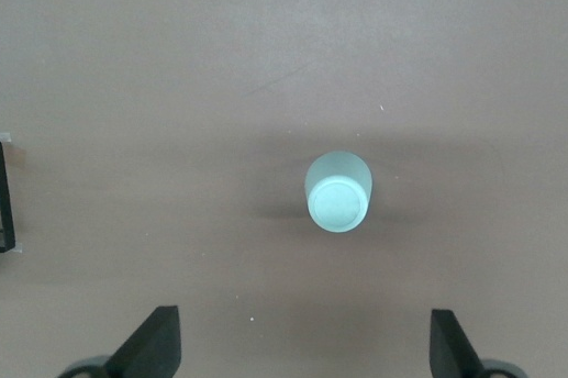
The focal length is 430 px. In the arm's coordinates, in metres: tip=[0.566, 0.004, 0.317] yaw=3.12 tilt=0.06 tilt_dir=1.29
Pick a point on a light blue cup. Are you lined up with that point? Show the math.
Light blue cup: at (338, 178)
Going straight down, the gripper lands at: (327, 183)
Gap right in the picture ≈ 0.010 m
Gap up in the picture ≈ 0.005 m
Picture right, in the arm's axes = (cos(yaw), sin(yaw)) = (cos(3.12), sin(3.12)) = (-1.000, 0.022)
Picture up, in the arm's axes = (-sin(yaw), cos(yaw)) = (-0.022, -1.000)
Move = gap right * picture right + gap up * picture up = 0.010 * (-1.000, 0.022) + 0.005 * (-0.022, -1.000) = (-0.010, -0.005) m
Target = tip + move = (0.566, 0.004) + (-0.010, -0.005) = (0.556, -0.001) m
Distance to move = sqrt((-0.010)^2 + (-0.005)^2) = 0.011 m
Lined up (within 0.02 m)? 0.011 < 0.02, so yes
